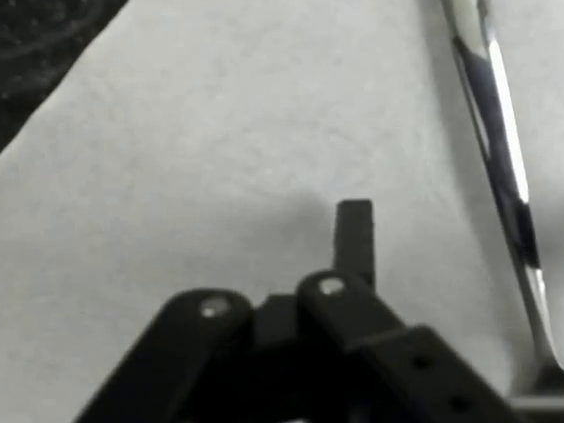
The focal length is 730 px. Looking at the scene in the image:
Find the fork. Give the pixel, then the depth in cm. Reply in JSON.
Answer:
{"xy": [488, 70], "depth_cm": 16.4}

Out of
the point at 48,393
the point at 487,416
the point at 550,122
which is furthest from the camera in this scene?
the point at 48,393

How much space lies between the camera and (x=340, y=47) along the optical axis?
0.557 ft

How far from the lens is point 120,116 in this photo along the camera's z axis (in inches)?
7.02

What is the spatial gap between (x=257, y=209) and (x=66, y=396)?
6.8cm

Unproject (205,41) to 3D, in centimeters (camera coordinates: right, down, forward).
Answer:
(-1.8, -4.0, 17.3)

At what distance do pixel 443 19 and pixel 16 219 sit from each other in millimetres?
112

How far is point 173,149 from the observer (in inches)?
7.04

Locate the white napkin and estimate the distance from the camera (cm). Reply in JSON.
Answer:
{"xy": [186, 146], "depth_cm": 17.8}

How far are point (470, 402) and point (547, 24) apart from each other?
0.109 m

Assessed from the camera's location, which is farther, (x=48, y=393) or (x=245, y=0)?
(x=48, y=393)

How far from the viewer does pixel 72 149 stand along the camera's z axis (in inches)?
7.14

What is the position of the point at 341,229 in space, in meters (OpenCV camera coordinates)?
(0.012, 0.004, 0.146)

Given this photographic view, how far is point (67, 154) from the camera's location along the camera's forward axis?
182 millimetres

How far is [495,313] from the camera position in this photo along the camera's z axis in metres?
0.179

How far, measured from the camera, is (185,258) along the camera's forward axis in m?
0.184

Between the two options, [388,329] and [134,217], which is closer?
[388,329]

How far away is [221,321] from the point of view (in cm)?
11.4

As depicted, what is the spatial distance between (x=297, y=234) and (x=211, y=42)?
1.96 inches
